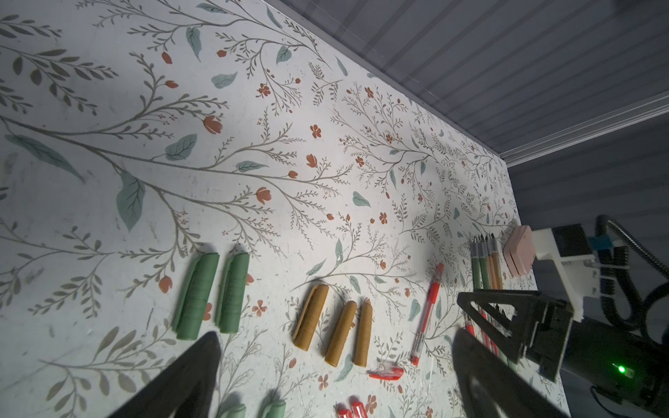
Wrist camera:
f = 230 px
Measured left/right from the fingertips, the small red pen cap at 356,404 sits 22 millimetres right.
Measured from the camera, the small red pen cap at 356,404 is 231 millimetres away.
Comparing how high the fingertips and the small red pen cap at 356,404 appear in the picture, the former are higher.
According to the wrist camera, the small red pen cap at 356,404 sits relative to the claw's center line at 177 millimetres down.
